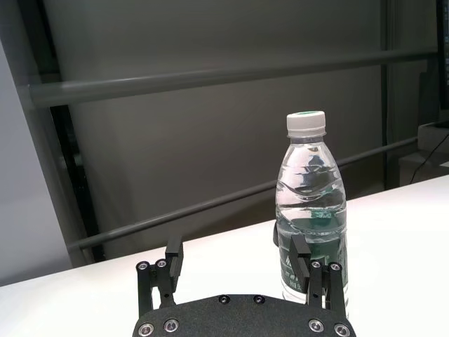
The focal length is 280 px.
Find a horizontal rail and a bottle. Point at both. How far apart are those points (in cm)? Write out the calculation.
Horizontal rail: pixel (61, 93), depth ≈ 55.5 cm
Bottle: pixel (311, 196), depth ≈ 22.0 cm
Offset in the image plane ≈ 43.6 cm
Depth offset = 55.5 - 22.0 = 33.5 cm
Distance = √(offset in the image plane² + depth offset²) = √(43.6² + 33.5²) = 55.0 cm
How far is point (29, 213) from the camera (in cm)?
42.2
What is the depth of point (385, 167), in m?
1.312
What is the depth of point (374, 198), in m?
0.557
